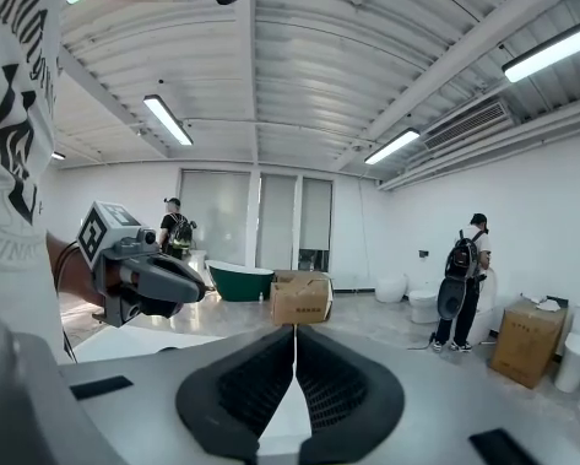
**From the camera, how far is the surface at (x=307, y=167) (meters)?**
3.826 meters from the camera.

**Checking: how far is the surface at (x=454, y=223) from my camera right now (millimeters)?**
About 2519 millimeters from the camera.

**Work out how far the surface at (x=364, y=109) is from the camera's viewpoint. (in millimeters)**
Its depth is about 2081 millimeters.

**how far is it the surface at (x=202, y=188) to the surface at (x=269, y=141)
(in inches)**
I'd say 70.8 inches.

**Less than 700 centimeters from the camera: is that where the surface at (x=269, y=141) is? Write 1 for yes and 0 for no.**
1

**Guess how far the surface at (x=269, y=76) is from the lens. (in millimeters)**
1690 millimeters, roughly.

